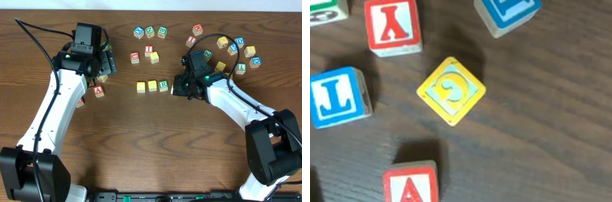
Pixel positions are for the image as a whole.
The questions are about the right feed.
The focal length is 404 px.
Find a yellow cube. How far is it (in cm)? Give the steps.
Position in the image: (450, 92)
Endpoints: (432, 73), (471, 108)
Apparent size = sqrt((471 - 432)^2 + (108 - 73)^2) = 52 px
True size ≈ 3.0 cm
Depth = focal length * true size / apparent size = 404 * 3.0 / 52 = 23.3 cm
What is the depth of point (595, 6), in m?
0.270
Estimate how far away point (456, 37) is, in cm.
26.7
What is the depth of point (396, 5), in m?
0.236
